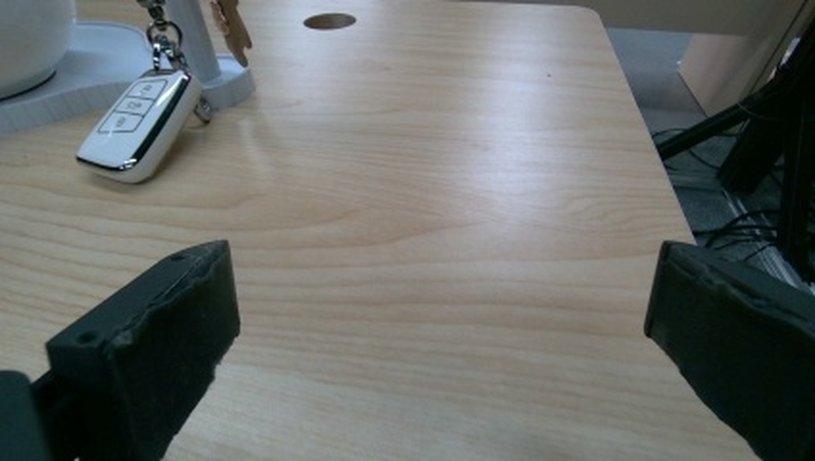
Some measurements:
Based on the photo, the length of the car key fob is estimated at 63 millimeters.
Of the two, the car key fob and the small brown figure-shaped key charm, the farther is the small brown figure-shaped key charm.
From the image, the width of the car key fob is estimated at 37 millimeters.
